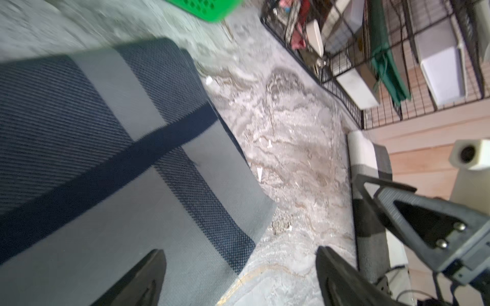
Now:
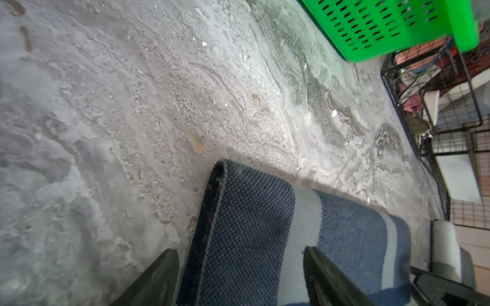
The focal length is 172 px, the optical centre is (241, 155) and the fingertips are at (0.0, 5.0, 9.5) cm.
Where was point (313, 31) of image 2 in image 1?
[157, 5]
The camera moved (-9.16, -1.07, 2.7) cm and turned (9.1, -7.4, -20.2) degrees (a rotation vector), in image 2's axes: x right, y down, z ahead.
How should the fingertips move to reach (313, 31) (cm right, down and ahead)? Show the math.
Match in image 1: (157, 5)
Lens distortion: small
Corrected for the turn = (157, 5) rotated by (-9.1, 7.4, 20.2) degrees = (234, 38)
Disparity in x = 234 − 313 = -79 px
Pixels from centre = 234 − 241 = -7 px
Depth = (focal length × move right − pixels from centre × move ahead) / disparity = (172 × (-9.16) − (-7) × 2.7) / (-79) = (-1575.52 − (-18.9)) / (-79) = -1556.62 / (-79) = 19.7 cm
Right of the camera ≈ 8.3 cm
Down from the camera ≈ -13.4 cm
Offset = (right, down, depth) − fingertips = (8.3, -13.4, 19.7) − (0.0, 5.0, 9.5) = (8.3, -18.4, 10.2) cm
Between the fingers? no
